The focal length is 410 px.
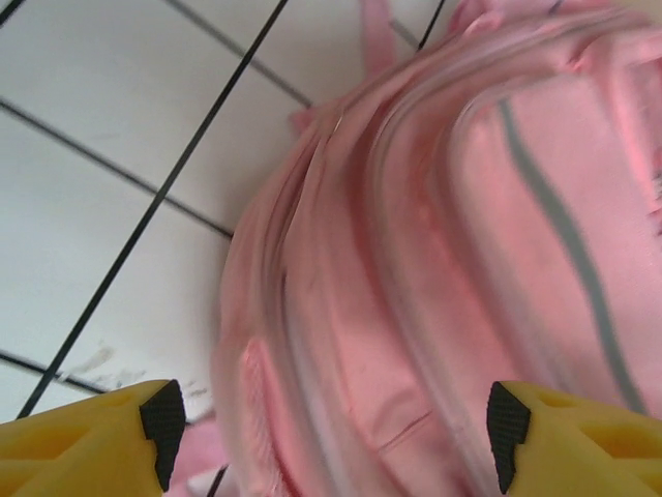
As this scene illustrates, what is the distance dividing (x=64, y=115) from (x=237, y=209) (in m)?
0.095

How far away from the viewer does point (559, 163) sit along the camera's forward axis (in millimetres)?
195

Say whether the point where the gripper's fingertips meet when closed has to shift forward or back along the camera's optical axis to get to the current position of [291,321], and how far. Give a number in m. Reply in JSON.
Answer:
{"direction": "forward", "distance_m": 0.074}

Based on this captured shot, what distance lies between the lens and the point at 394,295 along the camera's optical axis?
16.7 centimetres

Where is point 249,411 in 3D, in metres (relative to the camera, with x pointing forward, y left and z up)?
(0.162, 0.031, -0.064)

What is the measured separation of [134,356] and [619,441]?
7.92 inches

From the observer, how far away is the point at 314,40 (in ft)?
0.878

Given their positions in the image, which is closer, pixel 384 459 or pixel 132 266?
pixel 384 459

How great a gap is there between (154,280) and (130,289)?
0.012 metres

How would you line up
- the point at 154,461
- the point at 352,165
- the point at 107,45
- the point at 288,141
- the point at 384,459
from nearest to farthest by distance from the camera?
the point at 154,461 → the point at 384,459 → the point at 352,165 → the point at 107,45 → the point at 288,141

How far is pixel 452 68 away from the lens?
0.207 metres

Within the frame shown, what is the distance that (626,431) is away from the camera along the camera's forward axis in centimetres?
7.1

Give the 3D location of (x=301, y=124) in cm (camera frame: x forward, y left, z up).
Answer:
(25.7, 1.7, 7.9)

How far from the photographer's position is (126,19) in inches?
8.48

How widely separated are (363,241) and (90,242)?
0.135 metres

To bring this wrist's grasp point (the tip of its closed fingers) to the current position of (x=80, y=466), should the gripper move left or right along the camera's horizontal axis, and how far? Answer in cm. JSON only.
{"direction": "left", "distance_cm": 3.7}

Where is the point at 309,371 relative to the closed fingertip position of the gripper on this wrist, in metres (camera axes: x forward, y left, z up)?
(0.069, 0.009, -0.014)

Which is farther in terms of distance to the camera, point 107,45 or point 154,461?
point 107,45

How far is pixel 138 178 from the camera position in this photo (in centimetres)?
21.2

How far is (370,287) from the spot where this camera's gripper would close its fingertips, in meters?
0.081

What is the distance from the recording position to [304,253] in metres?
0.171

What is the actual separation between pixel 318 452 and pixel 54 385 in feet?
0.420

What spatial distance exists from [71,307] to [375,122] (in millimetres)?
170

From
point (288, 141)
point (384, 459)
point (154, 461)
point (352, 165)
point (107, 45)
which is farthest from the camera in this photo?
point (288, 141)

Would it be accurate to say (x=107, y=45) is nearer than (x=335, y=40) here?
Yes

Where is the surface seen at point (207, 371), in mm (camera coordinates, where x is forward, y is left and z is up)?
(219, 65, -64)

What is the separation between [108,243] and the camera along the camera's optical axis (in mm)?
204
